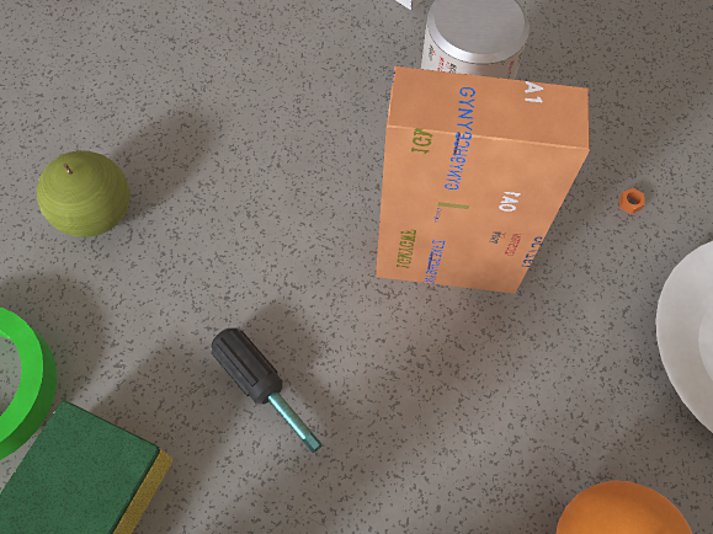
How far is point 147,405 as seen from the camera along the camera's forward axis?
0.487 meters

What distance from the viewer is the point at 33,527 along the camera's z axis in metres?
0.418

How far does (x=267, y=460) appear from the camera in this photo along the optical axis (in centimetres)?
47.2

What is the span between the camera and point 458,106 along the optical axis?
36.3cm

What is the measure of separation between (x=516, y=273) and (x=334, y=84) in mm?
224

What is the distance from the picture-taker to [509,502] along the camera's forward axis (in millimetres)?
461

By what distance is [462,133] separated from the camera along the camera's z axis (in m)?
0.357

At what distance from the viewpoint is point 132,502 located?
431 millimetres

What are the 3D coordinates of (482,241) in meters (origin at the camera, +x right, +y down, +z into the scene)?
(0.078, -0.016, 0.455)

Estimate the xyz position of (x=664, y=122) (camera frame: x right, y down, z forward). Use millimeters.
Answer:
(247, -116, 582)

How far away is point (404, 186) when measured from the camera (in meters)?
0.407

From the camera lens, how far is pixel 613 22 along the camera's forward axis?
2.052 feet

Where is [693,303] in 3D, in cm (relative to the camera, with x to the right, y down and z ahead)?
(23.5, 2.5, 50.8)
